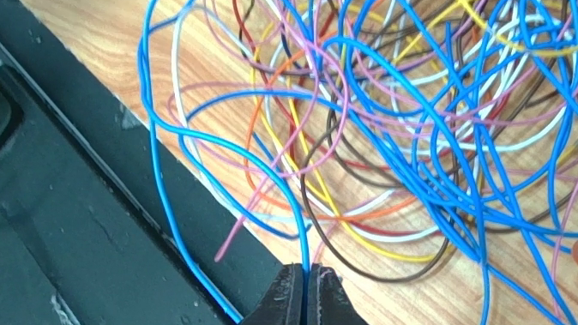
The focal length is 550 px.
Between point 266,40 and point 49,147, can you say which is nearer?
point 266,40

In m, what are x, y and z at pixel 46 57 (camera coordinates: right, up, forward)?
(-0.160, 0.068, 0.379)

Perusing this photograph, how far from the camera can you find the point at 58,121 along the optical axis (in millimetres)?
352

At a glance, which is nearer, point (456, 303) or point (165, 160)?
point (456, 303)

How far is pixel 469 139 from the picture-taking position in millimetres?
223

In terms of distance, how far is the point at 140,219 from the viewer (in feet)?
0.98

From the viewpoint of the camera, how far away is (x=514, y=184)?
213 mm

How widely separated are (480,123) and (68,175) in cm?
23.3

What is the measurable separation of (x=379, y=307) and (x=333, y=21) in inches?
5.14

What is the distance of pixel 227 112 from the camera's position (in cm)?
28.7

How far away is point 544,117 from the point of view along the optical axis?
0.702 ft

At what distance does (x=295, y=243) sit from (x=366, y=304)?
0.143 ft

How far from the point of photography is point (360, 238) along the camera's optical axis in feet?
0.77

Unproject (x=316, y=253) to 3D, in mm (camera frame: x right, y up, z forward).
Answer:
(13, -41, 243)

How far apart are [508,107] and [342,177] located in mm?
75

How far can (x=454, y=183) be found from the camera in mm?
218

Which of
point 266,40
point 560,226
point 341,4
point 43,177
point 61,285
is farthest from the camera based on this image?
point 43,177
